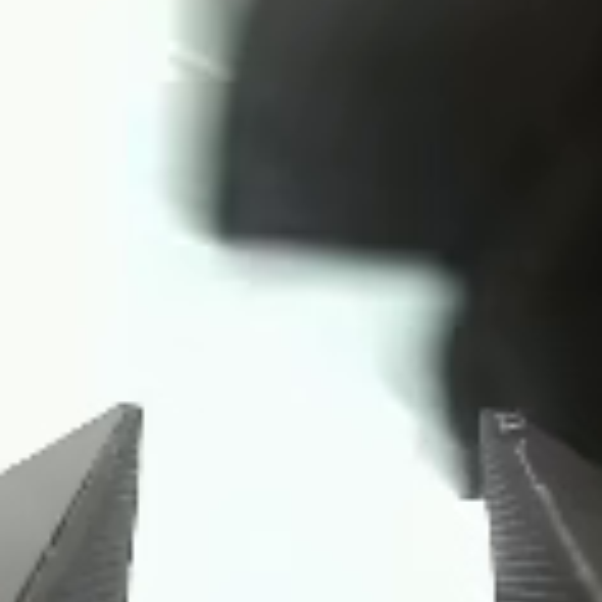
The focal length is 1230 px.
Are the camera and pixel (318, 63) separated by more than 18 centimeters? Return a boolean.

True

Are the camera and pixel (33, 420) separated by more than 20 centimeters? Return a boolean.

True

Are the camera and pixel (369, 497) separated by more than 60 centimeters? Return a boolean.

False

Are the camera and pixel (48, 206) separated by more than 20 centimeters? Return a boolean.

True

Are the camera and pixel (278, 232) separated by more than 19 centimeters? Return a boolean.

True

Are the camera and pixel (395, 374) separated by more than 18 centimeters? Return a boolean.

True

